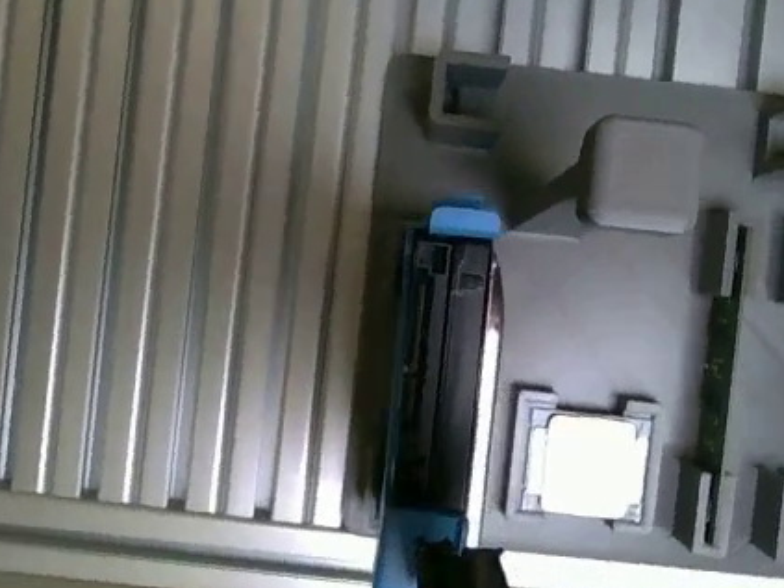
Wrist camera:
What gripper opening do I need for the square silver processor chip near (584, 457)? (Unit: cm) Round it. 5 centimeters
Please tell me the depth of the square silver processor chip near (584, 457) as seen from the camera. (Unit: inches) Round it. 12 inches
